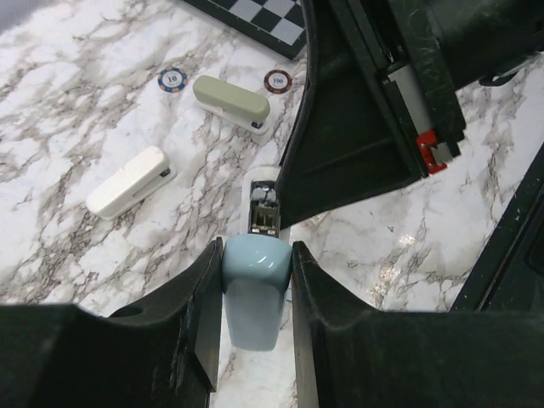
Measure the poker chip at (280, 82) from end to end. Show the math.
Actual span ≈ 3.9 cm
Edges: (264, 82), (291, 82)
Span in pixels = 291 − 264 = 27 px
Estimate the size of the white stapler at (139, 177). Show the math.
Actual span ≈ 10.1 cm
Edges: (93, 213), (167, 157)
Span in pixels = √((167 − 93)² + (213 − 157)²) = 93 px
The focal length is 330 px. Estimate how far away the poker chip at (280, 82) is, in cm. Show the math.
Depth = focal length × actual span / span in pixels = 330 × 3.9 / 27 = 47.7 cm
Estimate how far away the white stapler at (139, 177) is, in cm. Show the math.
Depth = focal length × actual span / span in pixels = 330 × 10.1 / 93 = 35.8 cm
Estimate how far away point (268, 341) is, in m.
0.158
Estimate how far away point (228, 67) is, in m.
0.475
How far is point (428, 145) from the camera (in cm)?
14.0
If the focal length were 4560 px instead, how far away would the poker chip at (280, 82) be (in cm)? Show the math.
Depth = focal length × actual span / span in pixels = 4560 × 3.9 / 27 = 658.7 cm
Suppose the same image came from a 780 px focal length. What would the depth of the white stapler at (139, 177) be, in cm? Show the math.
Depth = focal length × actual span / span in pixels = 780 × 10.1 / 93 = 84.7 cm
